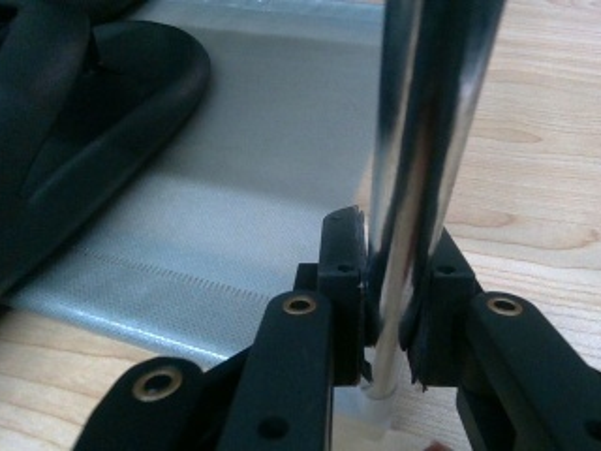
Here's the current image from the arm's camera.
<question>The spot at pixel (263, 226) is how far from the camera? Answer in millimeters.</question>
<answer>It's about 172 millimeters away.</answer>
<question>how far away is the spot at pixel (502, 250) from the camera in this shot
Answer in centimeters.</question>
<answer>It's roughly 15.7 centimeters from the lens.</answer>
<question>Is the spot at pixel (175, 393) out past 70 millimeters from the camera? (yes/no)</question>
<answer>no</answer>
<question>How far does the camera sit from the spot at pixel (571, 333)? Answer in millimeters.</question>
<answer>About 133 millimeters.</answer>
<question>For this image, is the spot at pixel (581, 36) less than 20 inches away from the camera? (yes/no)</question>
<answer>yes</answer>
